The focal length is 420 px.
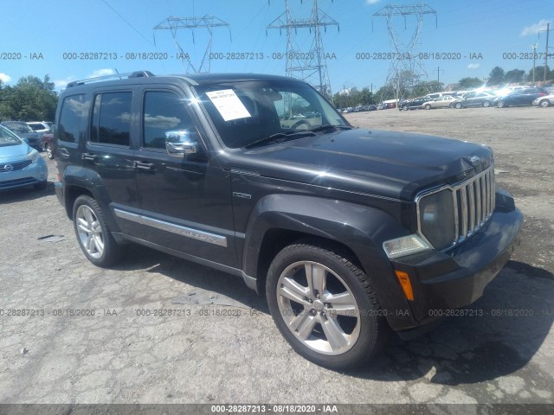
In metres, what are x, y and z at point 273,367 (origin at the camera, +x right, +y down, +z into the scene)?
(-0.03, 1.11, 2.90)

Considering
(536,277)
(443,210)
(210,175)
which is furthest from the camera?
(536,277)

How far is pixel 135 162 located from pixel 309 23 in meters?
34.3

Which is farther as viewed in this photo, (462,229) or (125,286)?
(125,286)

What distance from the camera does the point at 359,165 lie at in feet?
8.84

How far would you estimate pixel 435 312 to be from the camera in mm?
2459

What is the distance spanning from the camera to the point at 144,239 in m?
4.09

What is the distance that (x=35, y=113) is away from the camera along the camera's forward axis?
46812 mm

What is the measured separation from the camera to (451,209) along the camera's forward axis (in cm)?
263

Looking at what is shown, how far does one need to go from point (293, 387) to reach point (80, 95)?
13.0ft

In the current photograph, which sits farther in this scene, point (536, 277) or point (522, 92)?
point (522, 92)

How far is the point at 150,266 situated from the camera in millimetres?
4832

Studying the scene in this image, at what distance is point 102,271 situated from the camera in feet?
15.8

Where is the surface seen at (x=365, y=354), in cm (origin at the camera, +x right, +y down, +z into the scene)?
(56, 93, 264)

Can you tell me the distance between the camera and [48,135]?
17234 mm

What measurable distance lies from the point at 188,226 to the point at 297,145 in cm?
115

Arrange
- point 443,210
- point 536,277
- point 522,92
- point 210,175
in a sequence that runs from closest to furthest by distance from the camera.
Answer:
point 443,210 < point 210,175 < point 536,277 < point 522,92

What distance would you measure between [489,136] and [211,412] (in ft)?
49.2

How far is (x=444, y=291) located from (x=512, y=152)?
9786 millimetres

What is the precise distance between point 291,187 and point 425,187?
33.4 inches

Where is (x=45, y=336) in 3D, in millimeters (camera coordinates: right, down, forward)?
(-1944, 1086, 3502)

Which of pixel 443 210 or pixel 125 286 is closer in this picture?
pixel 443 210

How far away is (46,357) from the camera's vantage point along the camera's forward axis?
321 cm
